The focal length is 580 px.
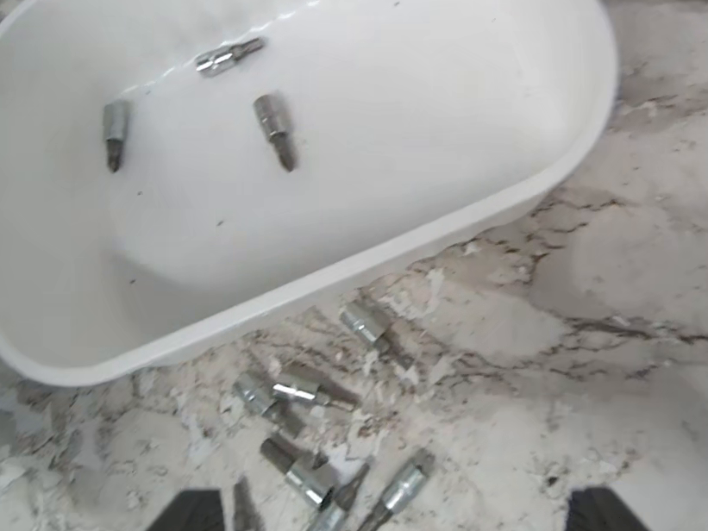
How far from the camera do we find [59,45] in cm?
26.6

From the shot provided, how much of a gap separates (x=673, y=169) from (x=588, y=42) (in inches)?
2.95

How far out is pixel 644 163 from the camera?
9.29 inches

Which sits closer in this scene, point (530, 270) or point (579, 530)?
point (579, 530)

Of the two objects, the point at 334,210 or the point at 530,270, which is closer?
the point at 530,270

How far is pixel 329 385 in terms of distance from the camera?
0.816 feet

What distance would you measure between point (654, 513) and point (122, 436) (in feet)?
0.702

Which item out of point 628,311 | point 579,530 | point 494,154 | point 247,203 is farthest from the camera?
point 247,203

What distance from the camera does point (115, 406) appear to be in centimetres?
26.9

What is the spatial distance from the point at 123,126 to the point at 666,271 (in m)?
0.262

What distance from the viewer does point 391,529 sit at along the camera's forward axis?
0.232 metres

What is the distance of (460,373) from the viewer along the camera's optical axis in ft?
0.779

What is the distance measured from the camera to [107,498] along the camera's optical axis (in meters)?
0.261

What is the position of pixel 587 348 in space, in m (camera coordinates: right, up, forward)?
(0.092, -0.029, 0.228)

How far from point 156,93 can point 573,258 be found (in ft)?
0.718

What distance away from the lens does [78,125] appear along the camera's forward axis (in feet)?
0.981

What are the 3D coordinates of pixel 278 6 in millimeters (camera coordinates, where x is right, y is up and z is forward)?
(-38, 124, 285)

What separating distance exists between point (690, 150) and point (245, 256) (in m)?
0.197

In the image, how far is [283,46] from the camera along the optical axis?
286 millimetres

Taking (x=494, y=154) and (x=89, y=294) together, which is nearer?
(x=494, y=154)

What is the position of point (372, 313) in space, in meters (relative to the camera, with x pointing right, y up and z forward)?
(0.009, -0.017, 0.250)

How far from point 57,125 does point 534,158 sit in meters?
0.231

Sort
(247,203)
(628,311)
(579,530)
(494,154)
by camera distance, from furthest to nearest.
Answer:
(247,203)
(494,154)
(628,311)
(579,530)
